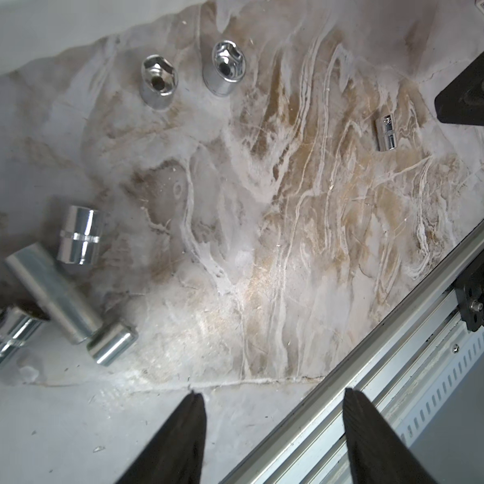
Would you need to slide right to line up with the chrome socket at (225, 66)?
no
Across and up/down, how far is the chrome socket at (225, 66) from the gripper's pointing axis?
left: 0.028 meters and up: 0.106 meters
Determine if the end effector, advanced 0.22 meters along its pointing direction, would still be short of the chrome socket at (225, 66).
no
